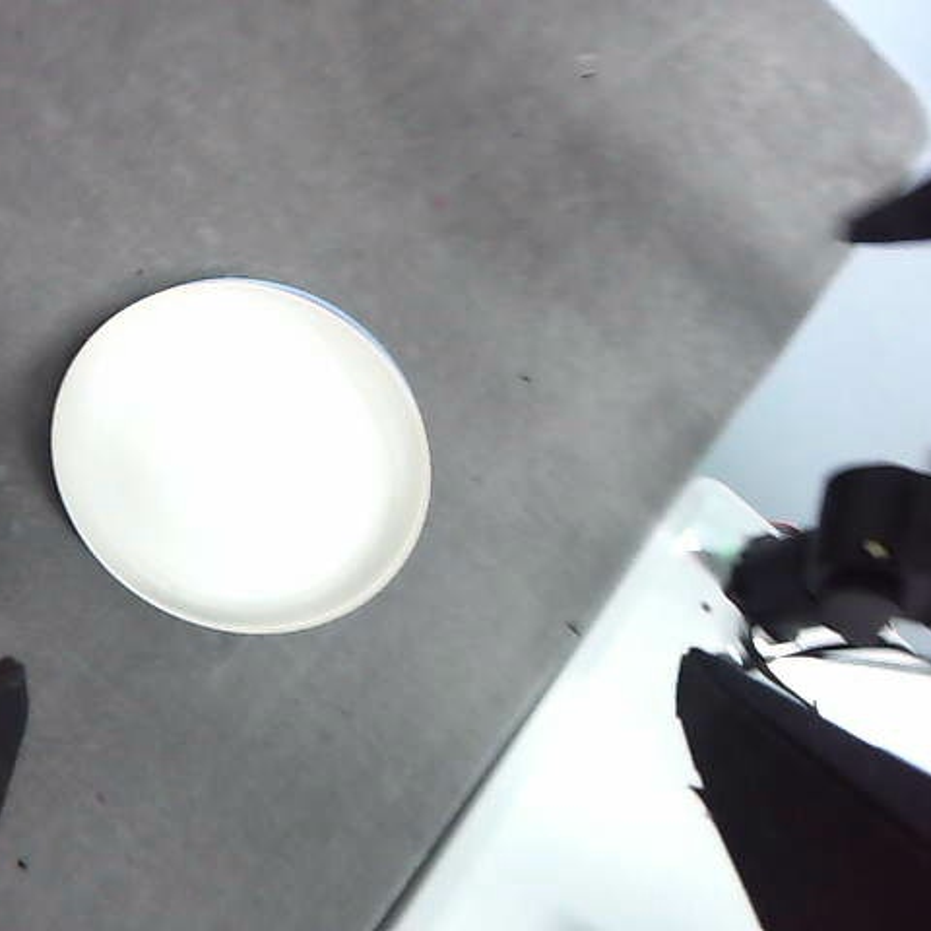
<question>What's the left-right separation from the fingertips to the white plate at (239, 452)?</question>
<answer>For the white plate at (239, 452): 7 centimeters left.</answer>
<question>The white plate at (239, 452) — how far ahead of the fingertips along the approach axis?</question>
<answer>36 centimeters or so.</answer>
